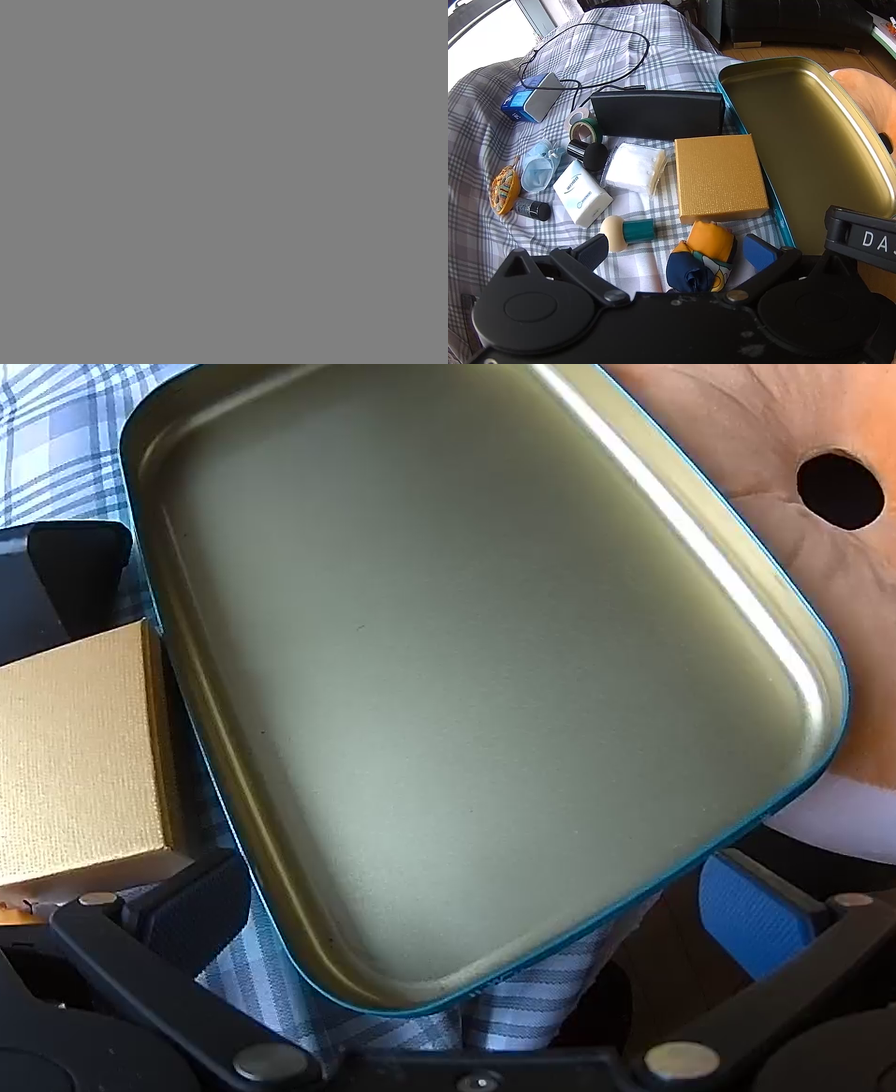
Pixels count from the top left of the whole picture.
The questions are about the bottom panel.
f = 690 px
Note to self: check how much farther point (402,445) is from the camera than the tin at (474,635). In mm, please.
Answer: That's about 40 mm.
Note to self: check how much farther point (3,424) is from the camera than point (216,602). In mm, please.
Answer: That's about 48 mm.
how far away is point (438,563) from the camera in this shot
In mm, please.
Answer: Estimated at 278 mm.
In this picture, how far from the camera is point (545,500)? In mm, please.
Answer: Somewhere near 284 mm.
How far is point (463,533) from me, looking through this camera? In mm, please.
Answer: It's about 283 mm away.
Estimate the camera's range to point (796,549). In mm, please.
Answer: It's about 266 mm away.
